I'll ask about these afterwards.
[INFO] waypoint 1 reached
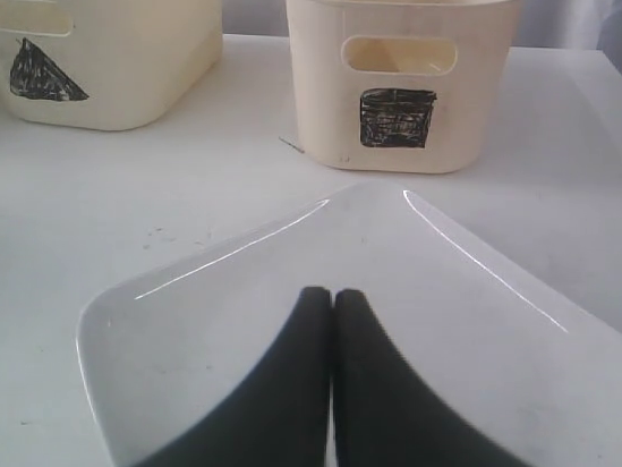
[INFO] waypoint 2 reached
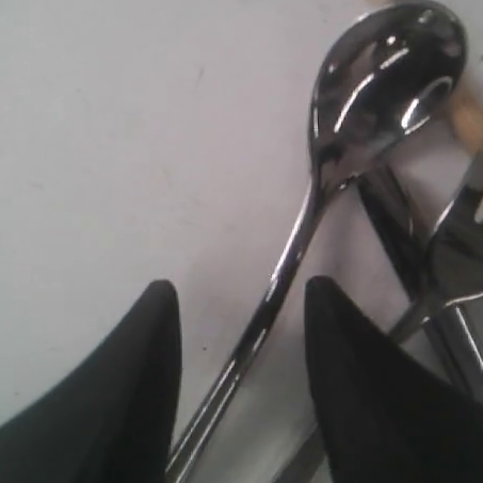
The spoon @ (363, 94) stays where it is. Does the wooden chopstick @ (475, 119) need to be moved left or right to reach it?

left

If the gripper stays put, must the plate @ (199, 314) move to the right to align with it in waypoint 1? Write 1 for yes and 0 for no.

1

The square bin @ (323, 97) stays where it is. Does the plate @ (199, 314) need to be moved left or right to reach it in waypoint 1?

right

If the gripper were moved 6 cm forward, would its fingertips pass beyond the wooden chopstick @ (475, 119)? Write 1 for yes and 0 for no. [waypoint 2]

1

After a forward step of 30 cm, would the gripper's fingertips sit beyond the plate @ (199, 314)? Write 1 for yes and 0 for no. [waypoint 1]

1

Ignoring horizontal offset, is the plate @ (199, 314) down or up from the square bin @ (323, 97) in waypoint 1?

down

